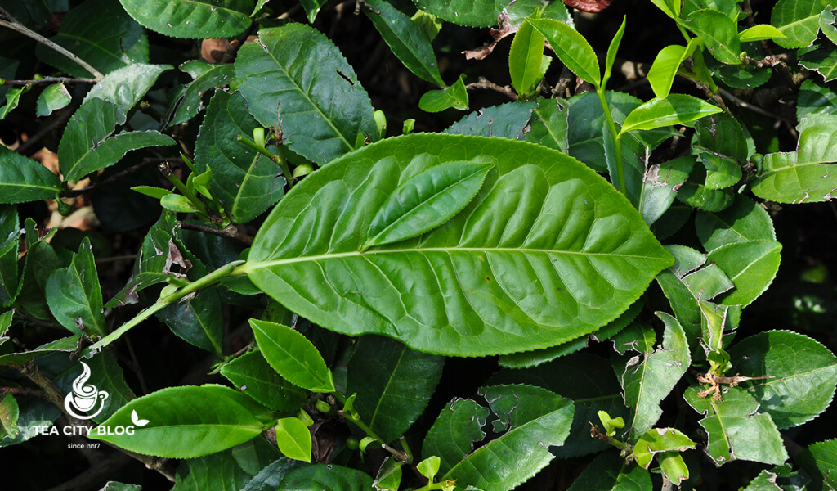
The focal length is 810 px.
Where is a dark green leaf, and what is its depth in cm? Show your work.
Pixel: (460, 251)
Opposite edges: (252, 248), (668, 254)
Size in pixels = √((668 − 252)² + (254 − 248)²) = 416 px
Real size ≈ 15.0 cm
Depth = focal length × real size / size in pixels = 810 × 15.0 / 416 = 29.2 cm
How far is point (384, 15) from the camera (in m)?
0.35
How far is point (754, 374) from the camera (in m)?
0.30
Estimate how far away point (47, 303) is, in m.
0.33
